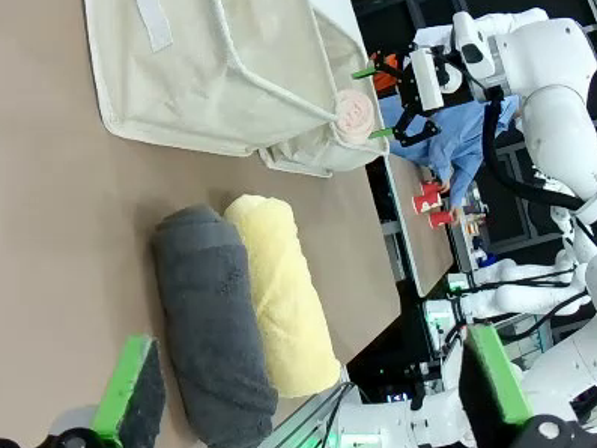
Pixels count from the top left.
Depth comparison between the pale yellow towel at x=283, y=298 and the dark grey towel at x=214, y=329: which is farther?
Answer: The pale yellow towel is the more distant one.
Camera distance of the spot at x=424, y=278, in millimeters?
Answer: The camera is 2180 millimeters from the spot at x=424, y=278.
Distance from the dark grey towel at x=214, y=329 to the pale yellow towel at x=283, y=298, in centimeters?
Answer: Around 14.2 centimeters.
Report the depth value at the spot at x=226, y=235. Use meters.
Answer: Maybe 0.458 meters.
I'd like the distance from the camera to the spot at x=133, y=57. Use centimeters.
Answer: It's roughly 44.0 centimeters from the lens.
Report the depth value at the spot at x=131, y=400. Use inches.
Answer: Its depth is about 4.4 inches.
